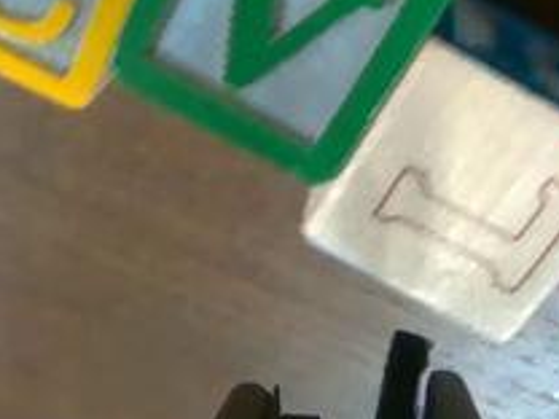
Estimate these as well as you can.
the point at (x=348, y=288) camera distance = 15 cm
farther target (the point at (x=30, y=157), the point at (x=552, y=245)) = the point at (x=30, y=157)
camera depth of the point at (x=248, y=186) = 14 cm
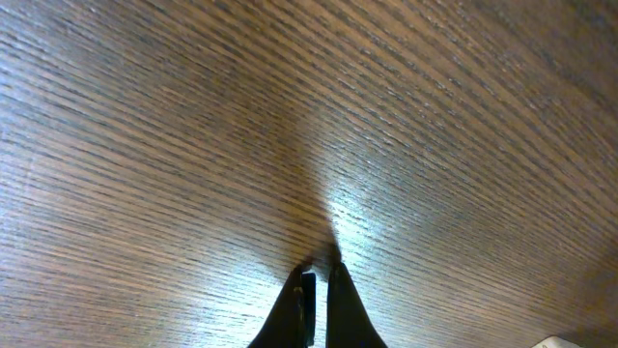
the point at (x=480, y=212) camera distance = 9 cm
farther target (the point at (x=443, y=47), the point at (x=582, y=229)) = the point at (x=582, y=229)
camera depth of the point at (x=68, y=164) = 7 cm
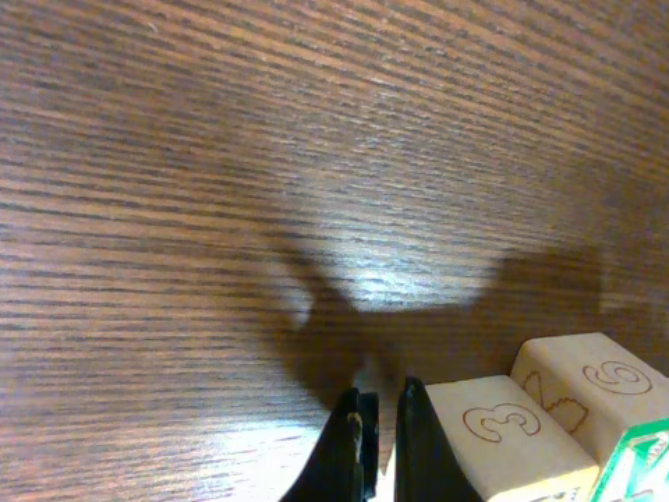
the point at (x=615, y=287) camera distance = 11 cm
camera depth of the point at (x=388, y=250) = 9 cm
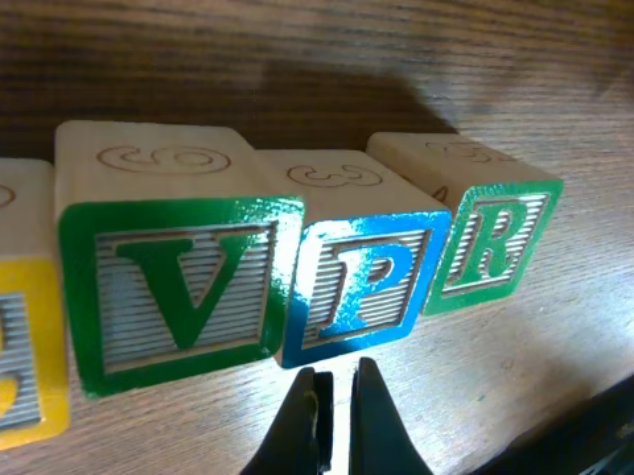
the point at (x=532, y=385) camera distance = 23 cm
camera depth of the point at (x=148, y=281) = 5 cm
